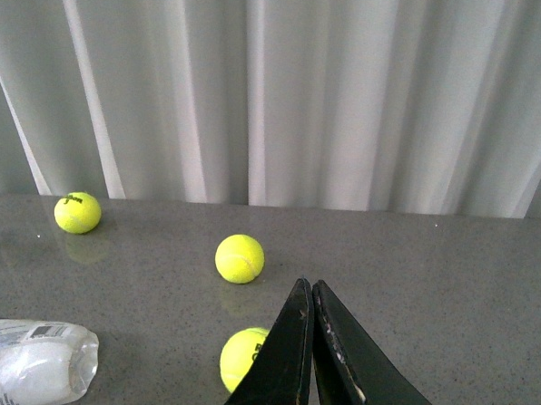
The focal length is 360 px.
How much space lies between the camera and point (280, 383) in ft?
0.206

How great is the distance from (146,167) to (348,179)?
394mm

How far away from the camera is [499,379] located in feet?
1.286

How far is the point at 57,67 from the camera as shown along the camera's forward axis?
0.624m

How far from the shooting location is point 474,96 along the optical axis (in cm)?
58.4

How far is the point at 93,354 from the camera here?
34.3cm

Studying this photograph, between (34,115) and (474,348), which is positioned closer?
(474,348)

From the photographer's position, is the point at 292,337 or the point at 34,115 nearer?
the point at 292,337

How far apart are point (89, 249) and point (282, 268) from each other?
1.036ft

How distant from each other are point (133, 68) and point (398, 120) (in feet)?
1.537

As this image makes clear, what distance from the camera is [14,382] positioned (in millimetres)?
309

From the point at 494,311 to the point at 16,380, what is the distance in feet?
1.815

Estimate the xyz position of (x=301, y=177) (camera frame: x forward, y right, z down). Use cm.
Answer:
(70.8, 6.1, -4.9)

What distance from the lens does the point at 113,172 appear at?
27.19 inches

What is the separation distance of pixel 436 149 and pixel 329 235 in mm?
251

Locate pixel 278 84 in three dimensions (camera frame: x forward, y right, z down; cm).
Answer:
(59.9, 1.3, -19.5)

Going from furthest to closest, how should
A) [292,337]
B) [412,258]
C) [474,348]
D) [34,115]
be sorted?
[34,115] → [412,258] → [474,348] → [292,337]

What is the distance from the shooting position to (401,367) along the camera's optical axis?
0.402 m

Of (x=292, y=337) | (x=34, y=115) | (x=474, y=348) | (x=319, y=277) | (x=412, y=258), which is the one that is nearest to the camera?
(x=292, y=337)

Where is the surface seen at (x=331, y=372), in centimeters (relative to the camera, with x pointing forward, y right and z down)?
(7.4, 1.3, 3.6)

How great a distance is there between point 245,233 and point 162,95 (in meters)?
0.283

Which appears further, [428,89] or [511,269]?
[428,89]

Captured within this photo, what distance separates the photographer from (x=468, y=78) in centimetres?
57.5
